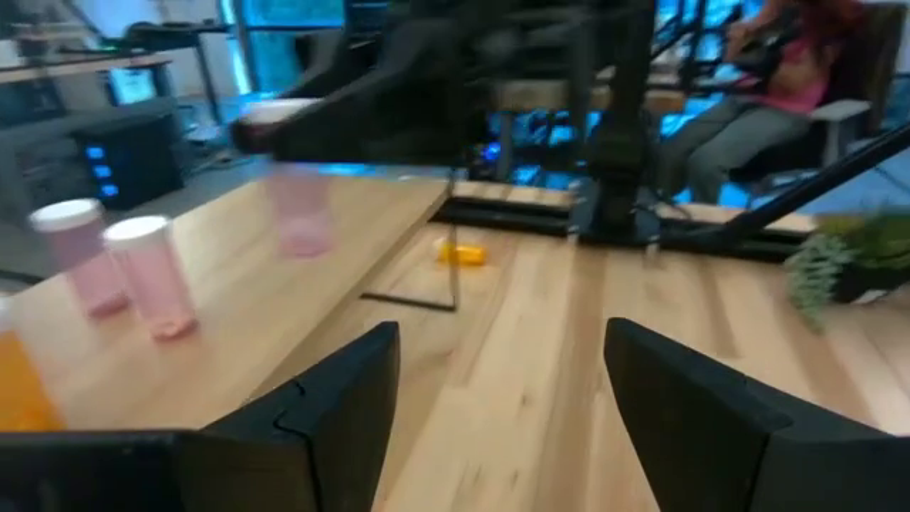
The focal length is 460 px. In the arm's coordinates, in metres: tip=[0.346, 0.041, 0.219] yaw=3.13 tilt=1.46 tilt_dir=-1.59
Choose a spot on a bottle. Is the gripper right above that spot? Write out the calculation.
Bottle: pixel (26, 407)
Where the gripper would land: below the picture
Gap right in the picture: about -0.162 m
Gap up in the picture: about 0.031 m
Picture right, in the arm's axes = (cos(yaw), sin(yaw)) = (cos(3.13), sin(3.13)) = (-1.000, 0.012)
Picture up, in the arm's axes = (-sin(yaw), cos(yaw)) = (-0.012, -1.000)
Move = gap right * picture right + gap up * picture up = -0.162 * (-1.000, 0.012) + 0.031 * (-0.012, -1.000) = (0.162, -0.033) m
Goal = tip + move = (0.346, 0.041) + (0.162, -0.033) = (0.508, 0.008) m
Distance to move = sqrt(0.162^2 + (-0.033)^2) = 0.165 m
Lined up (within 0.02 m)? 0.165 >= 0.02, so no
